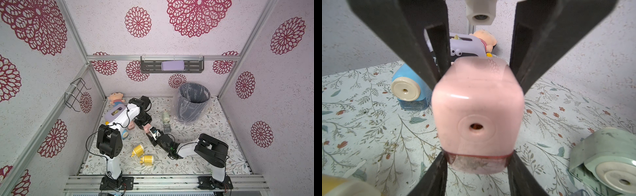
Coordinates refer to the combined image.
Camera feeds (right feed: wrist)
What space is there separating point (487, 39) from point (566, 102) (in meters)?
0.37

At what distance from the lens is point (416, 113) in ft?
0.80

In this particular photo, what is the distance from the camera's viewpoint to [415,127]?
0.728 ft

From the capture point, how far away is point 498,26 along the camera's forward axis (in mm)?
548

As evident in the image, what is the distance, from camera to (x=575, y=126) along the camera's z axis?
27.8 centimetres

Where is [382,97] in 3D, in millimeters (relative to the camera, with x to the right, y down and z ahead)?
(-231, 3, 268)

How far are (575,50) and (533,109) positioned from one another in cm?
28.6

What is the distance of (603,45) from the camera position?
1.138ft

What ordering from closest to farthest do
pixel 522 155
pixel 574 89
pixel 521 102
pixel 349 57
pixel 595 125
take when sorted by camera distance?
pixel 521 102 → pixel 522 155 → pixel 595 125 → pixel 349 57 → pixel 574 89

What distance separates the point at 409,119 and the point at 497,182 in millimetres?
202

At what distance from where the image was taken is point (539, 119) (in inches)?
10.99

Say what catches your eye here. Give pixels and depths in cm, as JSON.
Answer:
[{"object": "pink sharpener", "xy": [477, 110], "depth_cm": 5.5}, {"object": "floral mat", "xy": [365, 119], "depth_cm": 22.1}]

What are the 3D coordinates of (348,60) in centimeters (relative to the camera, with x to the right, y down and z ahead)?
(-42.9, -11.0, 36.2)

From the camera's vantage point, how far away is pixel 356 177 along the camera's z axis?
0.15 m

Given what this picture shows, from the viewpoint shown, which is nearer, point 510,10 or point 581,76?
point 581,76

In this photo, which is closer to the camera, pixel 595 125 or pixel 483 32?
pixel 595 125

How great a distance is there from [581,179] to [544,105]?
0.17 m

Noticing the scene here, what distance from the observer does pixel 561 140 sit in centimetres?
24.3
